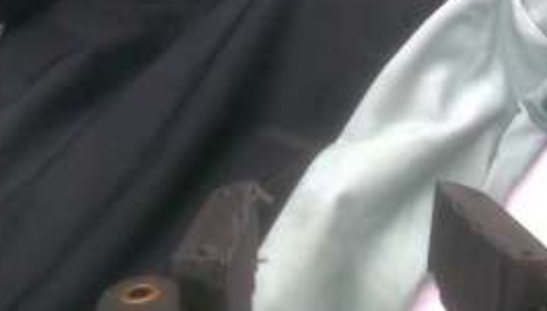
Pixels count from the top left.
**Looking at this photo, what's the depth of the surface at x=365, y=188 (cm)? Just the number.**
17.3

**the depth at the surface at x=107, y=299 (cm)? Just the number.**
6.6

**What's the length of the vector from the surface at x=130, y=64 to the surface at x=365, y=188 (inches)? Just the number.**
5.7

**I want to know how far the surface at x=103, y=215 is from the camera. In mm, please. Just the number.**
190

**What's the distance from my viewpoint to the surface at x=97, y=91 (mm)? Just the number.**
236

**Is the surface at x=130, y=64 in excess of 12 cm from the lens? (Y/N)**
Y

